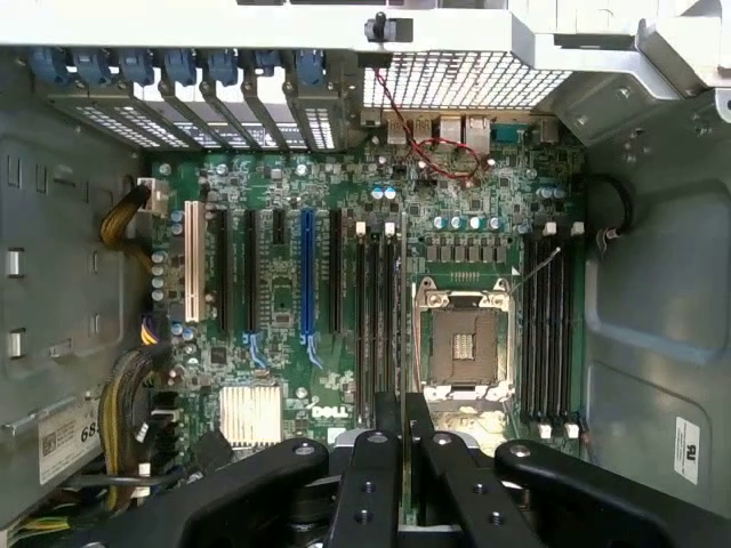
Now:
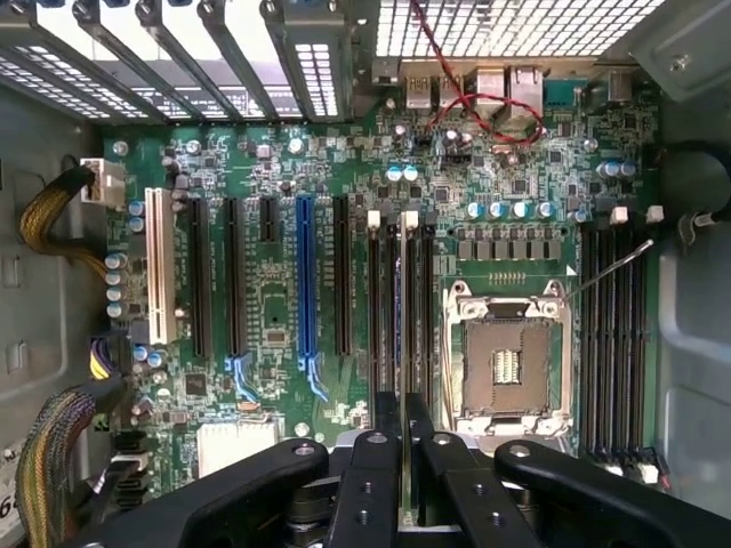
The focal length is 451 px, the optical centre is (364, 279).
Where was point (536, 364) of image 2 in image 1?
[486, 344]
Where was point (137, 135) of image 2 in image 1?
[177, 159]
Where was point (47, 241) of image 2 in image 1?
[119, 240]
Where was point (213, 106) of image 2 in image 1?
[237, 138]
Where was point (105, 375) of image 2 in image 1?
[154, 341]
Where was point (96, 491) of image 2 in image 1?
[139, 439]
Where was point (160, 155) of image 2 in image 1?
[196, 175]
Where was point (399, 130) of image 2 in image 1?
[381, 160]
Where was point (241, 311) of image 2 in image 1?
[256, 297]
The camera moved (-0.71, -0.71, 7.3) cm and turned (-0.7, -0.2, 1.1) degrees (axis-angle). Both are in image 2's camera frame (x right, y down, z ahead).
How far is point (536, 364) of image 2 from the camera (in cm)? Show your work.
In image 1: (486, 344)
Lens distortion: small
With the camera's turn undone = (486, 344) rotated by (0.7, 0.2, -1.1) degrees = (489, 336)
Parallax in x = 489 − 536 = -47 px
Pixels from centre = 489 − 364 = 125 px
Depth = (focal length × move right − pixels from centre × move ahead) ÷ parallax = (451 × (-0.71) − 125 × 7.3) ÷ (-47) = (-320.21 − 912.5) ÷ (-47) = -1232.71 ÷ (-47) = 26.2 cm
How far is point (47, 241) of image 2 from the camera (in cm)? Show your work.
In image 1: (119, 240)
Lens distortion: small
With the camera's turn undone = (119, 240) rotated by (0.7, 0.2, -1.1) degrees = (120, 239)
Parallax in x = 120 − 47 = 73 px
Pixels from centre = 120 − 364 = -244 px
Depth = (focal length × move right − pixels from centre × move ahead) ÷ parallax = (451 × (-0.71) − (-244) × 7.3) ÷ 73 = (-320.21 − (-1781.2)) ÷ 73 = 1460.99 ÷ 73 = 20.0 cm
